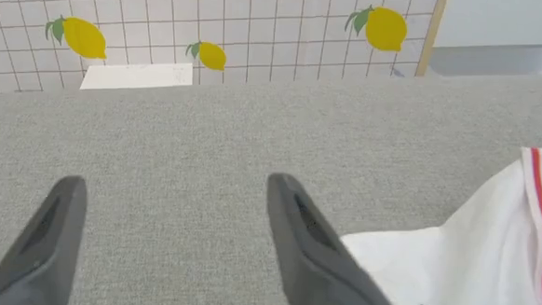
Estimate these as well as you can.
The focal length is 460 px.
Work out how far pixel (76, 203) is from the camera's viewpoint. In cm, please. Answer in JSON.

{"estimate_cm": 9.3}

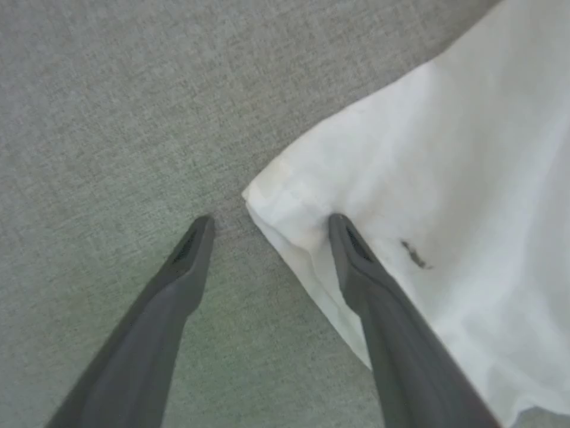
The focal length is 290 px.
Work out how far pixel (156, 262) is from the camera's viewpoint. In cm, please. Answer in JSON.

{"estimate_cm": 9.9}

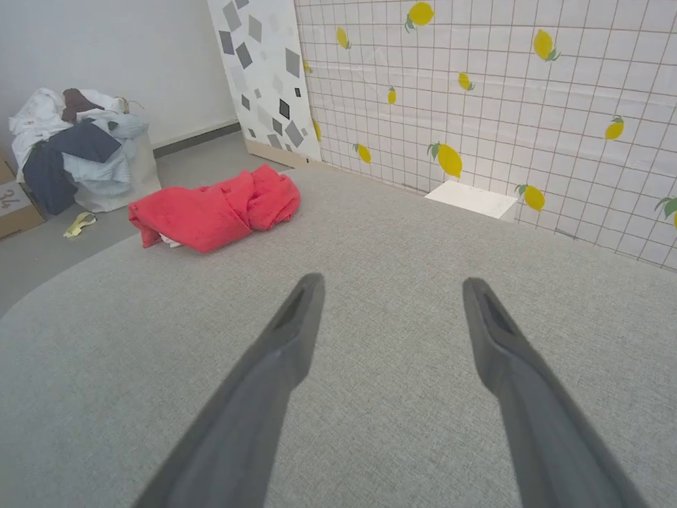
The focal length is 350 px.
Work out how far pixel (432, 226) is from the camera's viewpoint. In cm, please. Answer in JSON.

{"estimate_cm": 42.5}

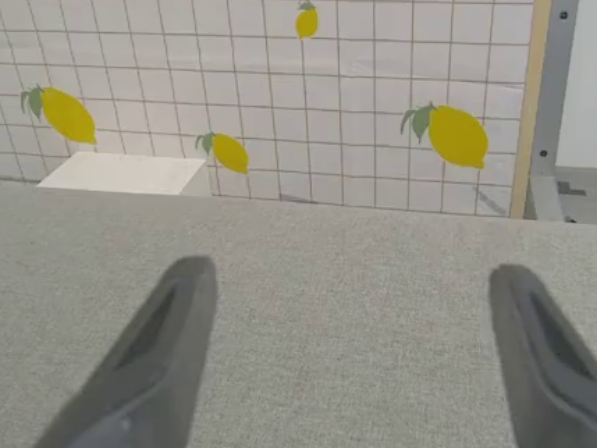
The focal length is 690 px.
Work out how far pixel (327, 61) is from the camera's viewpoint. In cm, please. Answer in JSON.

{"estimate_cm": 93.0}

